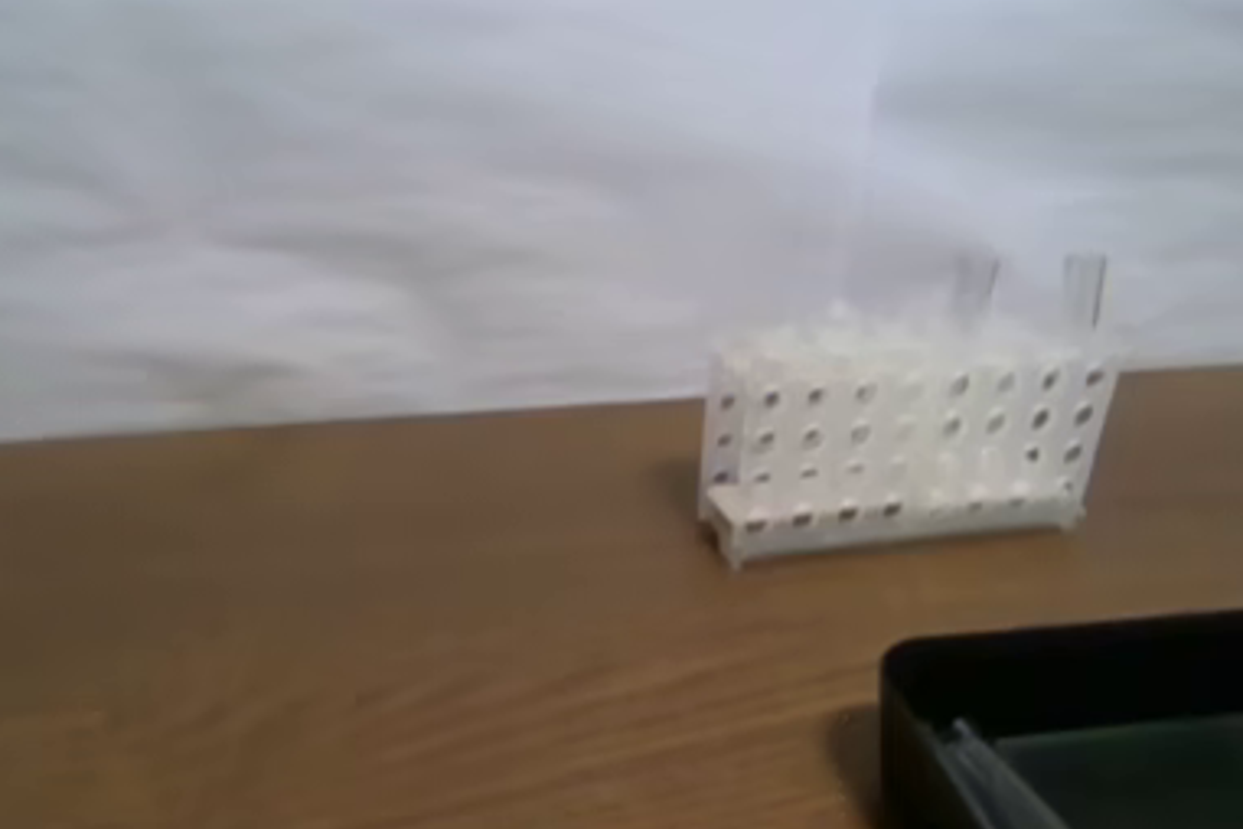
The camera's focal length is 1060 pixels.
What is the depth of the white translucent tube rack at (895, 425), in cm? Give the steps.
True size ≈ 18.4 cm
Edge pixels: (707, 436), (1115, 387)
Size in the image = √((1115 - 707)² + (436 - 387)²) = 411 px
Distance = focal length · true size / size in the image = 1060 · 18.4 / 411 = 47.5 cm
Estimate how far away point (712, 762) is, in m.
0.369
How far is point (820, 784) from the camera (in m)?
0.359
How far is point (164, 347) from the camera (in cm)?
58.9
